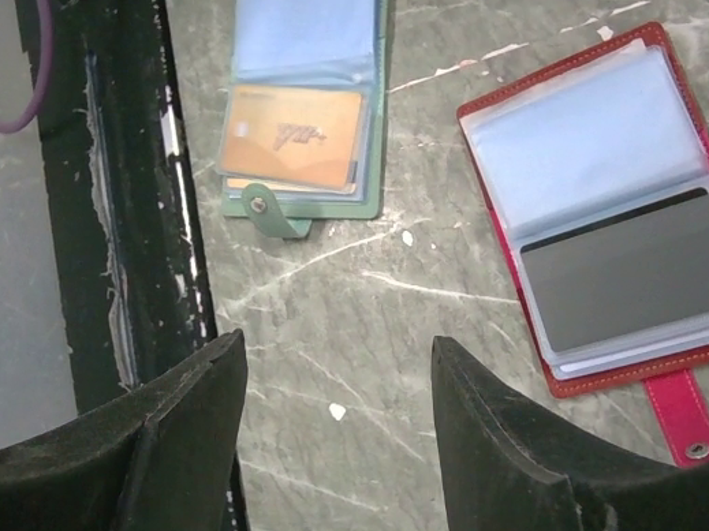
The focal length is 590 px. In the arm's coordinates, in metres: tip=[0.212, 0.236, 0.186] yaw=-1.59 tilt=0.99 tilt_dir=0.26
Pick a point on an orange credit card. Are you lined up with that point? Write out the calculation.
Orange credit card: at (293, 126)
Spot straight below the gripper: (478, 328)
Error right in the picture ≈ -0.104 m
Error up in the picture ≈ 0.117 m
Picture right, in the arm's axes = (cos(yaw), sin(yaw)) = (cos(-1.59), sin(-1.59)) = (-0.019, -1.000)
Picture up, in the arm's axes = (-sin(yaw), cos(yaw)) = (1.000, -0.019)
Move = error right · picture right + error up · picture up = -0.104 · (-0.019, -1.000) + 0.117 · (1.000, -0.019) = (0.119, 0.102) m
New position = tip + move = (0.212, 0.236) + (0.119, 0.102) = (0.331, 0.338) m
Distance to move = √(0.119² + 0.102²) = 0.157 m
Lined up (within 0.02 m)? 0.157 ≥ 0.02, so no
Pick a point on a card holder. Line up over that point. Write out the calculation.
Card holder: at (646, 298)
Spot straight below the gripper: (478, 328)
Error right in the picture ≈ 0.080 m
Error up in the picture ≈ 0.015 m
Picture right, in the arm's axes = (cos(yaw), sin(yaw)) = (cos(-1.59), sin(-1.59)) = (-0.019, -1.000)
Picture up, in the arm's axes = (-sin(yaw), cos(yaw)) = (1.000, -0.019)
Move = error right · picture right + error up · picture up = 0.080 · (-0.019, -1.000) + 0.015 · (1.000, -0.019) = (0.013, -0.080) m
New position = tip + move = (0.212, 0.236) + (0.013, -0.080) = (0.225, 0.156) m
Distance to move = √(0.013² + (-0.080)²) = 0.081 m
Lined up before the move (within 0.02 m)? 0.081 ≥ 0.02, so no
